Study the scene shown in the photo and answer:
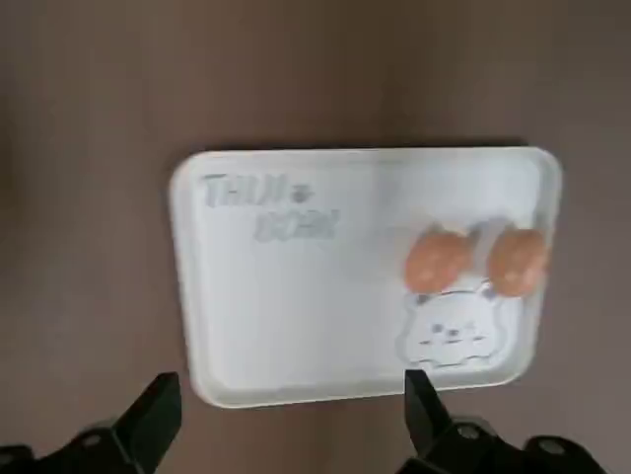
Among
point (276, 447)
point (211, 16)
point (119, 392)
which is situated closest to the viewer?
point (211, 16)

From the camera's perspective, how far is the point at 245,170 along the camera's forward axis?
29.0 centimetres

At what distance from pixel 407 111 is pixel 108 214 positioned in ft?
0.791

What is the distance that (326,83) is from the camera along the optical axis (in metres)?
0.280

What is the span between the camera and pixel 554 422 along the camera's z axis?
39.5cm

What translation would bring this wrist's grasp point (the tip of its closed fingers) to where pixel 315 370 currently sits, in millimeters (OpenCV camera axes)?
(7, 65, 189)

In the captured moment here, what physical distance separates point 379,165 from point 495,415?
283 millimetres

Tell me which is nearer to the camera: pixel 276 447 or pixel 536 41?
pixel 536 41

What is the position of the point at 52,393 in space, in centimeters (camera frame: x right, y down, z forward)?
(-22.6, 13.2, 32.4)

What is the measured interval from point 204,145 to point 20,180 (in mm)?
135

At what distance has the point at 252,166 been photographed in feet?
0.950

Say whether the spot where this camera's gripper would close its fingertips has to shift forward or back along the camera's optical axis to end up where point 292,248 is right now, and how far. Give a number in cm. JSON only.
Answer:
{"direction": "forward", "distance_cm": 15.6}

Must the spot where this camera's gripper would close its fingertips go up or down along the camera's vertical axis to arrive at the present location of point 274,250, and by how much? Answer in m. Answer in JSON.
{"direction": "up", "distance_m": 0.045}

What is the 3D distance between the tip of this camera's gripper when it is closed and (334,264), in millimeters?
169

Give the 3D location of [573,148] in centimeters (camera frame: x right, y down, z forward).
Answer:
(21.4, -7.5, 31.5)

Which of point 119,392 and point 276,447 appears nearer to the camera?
point 119,392

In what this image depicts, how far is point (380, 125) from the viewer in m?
0.293

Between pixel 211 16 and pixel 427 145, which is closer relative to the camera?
pixel 211 16

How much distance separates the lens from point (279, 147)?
0.949 feet

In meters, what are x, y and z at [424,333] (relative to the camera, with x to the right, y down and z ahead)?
(0.098, 0.086, 0.347)

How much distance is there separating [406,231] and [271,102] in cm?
14.9

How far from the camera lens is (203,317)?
0.318 meters

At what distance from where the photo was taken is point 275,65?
0.273 m

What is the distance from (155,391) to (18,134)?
248 millimetres

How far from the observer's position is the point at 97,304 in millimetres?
307

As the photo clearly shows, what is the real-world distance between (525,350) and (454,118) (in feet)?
0.762

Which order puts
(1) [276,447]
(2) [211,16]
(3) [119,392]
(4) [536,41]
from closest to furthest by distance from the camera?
(2) [211,16]
(4) [536,41]
(3) [119,392]
(1) [276,447]
